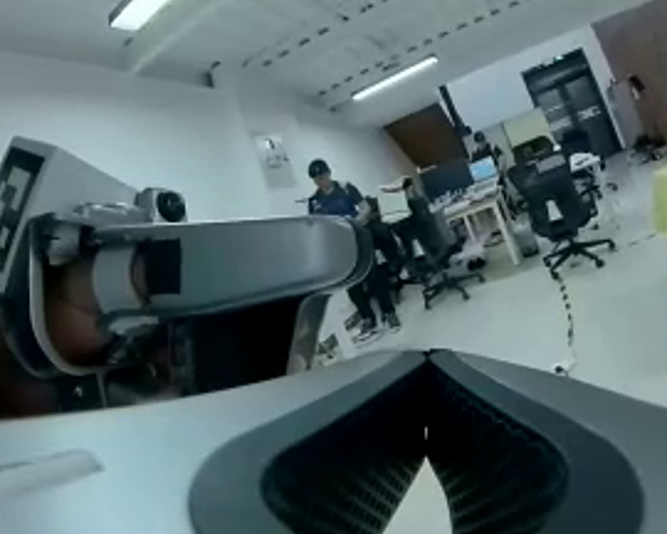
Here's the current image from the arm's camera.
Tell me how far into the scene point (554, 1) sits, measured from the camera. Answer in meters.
3.4 m
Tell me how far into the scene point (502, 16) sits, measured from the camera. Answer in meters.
3.8 m
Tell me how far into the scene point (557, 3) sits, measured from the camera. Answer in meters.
3.5 m
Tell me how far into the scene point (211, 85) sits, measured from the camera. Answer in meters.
3.5 m
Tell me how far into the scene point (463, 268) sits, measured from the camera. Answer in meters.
4.3 m
